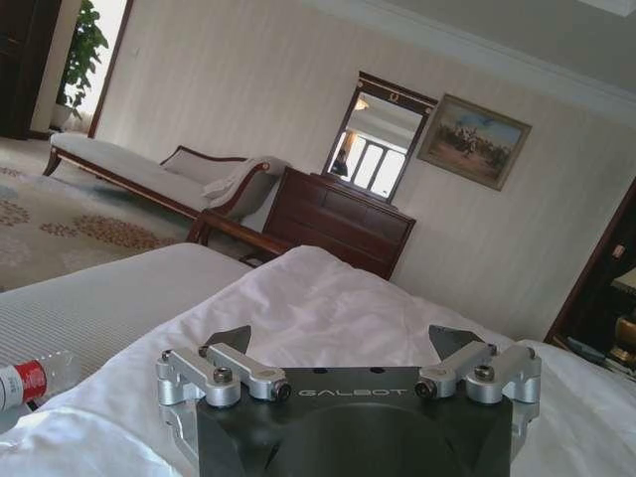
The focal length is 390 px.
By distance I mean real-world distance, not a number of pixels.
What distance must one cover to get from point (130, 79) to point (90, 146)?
0.963 m

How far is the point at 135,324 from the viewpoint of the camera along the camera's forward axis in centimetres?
97.5

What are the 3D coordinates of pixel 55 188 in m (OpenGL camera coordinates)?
(-2.094, 0.438, -3.064)

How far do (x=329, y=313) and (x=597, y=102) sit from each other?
3496 millimetres

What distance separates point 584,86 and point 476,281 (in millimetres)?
1890

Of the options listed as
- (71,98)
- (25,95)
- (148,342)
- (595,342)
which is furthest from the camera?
(71,98)

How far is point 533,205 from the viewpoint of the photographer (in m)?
3.467

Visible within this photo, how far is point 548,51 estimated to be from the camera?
3.070 m

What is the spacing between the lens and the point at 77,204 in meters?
2.919

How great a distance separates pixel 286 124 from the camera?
12.097 ft

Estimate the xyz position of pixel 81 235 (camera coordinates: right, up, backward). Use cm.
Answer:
(-150.2, 5.5, -244.9)

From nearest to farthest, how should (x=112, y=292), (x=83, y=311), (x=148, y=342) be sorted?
(x=148, y=342) → (x=83, y=311) → (x=112, y=292)

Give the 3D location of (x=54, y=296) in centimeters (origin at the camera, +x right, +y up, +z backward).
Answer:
(-65.4, -13.0, -95.4)

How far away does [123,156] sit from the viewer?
3.490 m

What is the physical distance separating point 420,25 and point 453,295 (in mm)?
2442

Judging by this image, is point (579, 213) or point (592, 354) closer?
point (592, 354)

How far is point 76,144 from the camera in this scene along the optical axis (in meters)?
3.236

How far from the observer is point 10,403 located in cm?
58.0

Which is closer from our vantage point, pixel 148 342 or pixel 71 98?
pixel 148 342

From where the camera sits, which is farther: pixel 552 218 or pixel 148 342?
pixel 552 218

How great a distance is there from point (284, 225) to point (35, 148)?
2.795m

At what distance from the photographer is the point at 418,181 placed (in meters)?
3.585

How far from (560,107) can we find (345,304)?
3.216 metres
